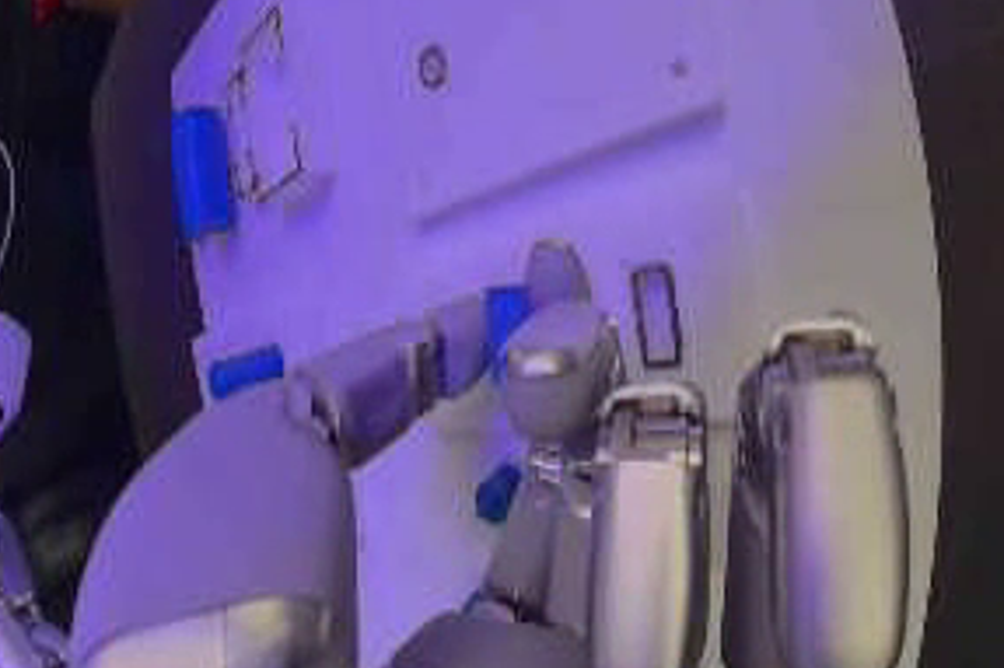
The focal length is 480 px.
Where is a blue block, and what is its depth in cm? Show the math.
Location: (197, 134)
Edges: (195, 109), (208, 230)
Span in the image = √((208 − 195)² + (230 − 109)²) = 122 px
Actual span ≈ 6.0 cm
Depth = focal length × actual span ÷ span in the image = 480 × 6.0 ÷ 122 = 23.6 cm
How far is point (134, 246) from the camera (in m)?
0.420
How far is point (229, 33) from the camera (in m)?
0.254
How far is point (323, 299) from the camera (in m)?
0.213
